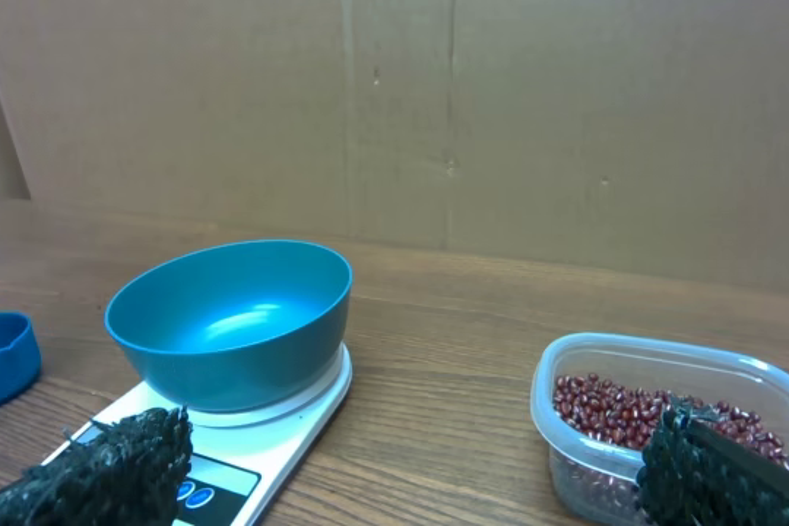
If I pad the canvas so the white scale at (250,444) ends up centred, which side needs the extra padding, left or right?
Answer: left
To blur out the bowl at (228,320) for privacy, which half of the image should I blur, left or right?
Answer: left
